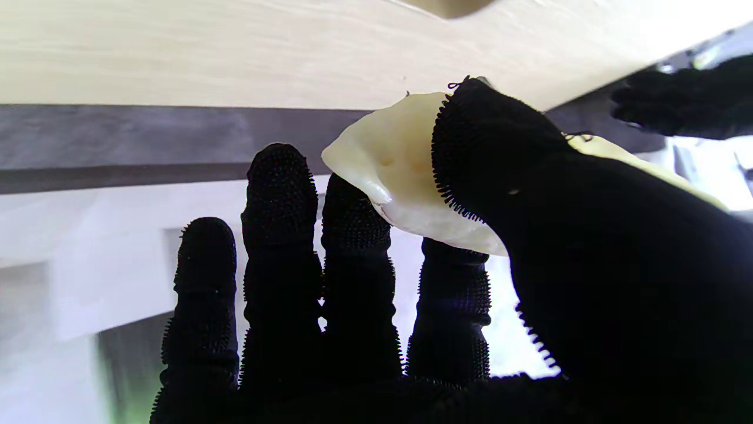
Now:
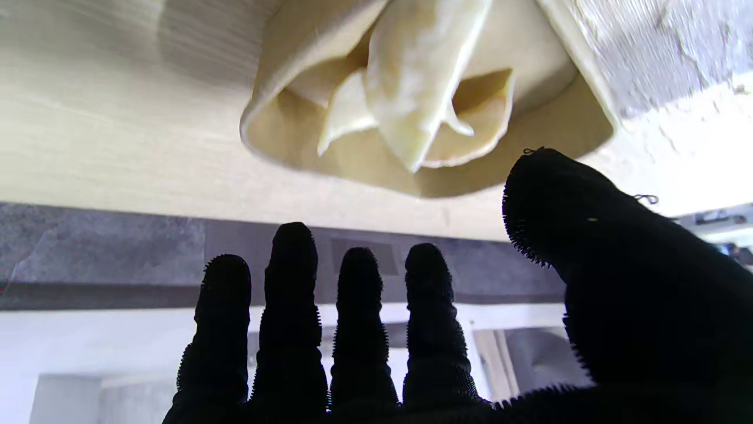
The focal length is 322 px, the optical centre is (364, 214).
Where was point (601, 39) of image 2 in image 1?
out of view
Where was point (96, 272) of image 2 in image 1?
[173, 156]
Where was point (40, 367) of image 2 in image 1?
[158, 226]
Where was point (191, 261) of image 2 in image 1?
[243, 144]
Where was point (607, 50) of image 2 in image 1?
out of view
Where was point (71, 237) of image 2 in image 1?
[143, 129]
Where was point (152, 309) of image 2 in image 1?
[225, 181]
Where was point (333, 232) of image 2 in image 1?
[354, 113]
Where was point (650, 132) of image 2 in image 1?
out of view
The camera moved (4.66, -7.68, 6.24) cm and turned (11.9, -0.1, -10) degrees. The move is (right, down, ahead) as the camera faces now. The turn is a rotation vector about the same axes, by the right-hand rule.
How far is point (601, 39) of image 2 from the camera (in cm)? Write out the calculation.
Match in image 1: out of view, so can't triangulate
Depth: about 15.2 cm
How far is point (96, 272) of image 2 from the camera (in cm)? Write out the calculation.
Match in image 1: (173, 156)
Lens distortion: small
Corrected for the turn = (173, 156) rotated by (-11.9, 0.1, 10) degrees = (186, 192)
Parallax in x = 186 - 96 = 90 px
Pixels from centre = 186 - 364 = -178 px
Depth = (focal length * move right - pixels from centre * move ahead) / parallax = (322 * 4.66 - (-178) * 6.24) / 90 = (1500.52 - (-1110.72)) / 90 = 2611.24 / 90 = 29.0 cm
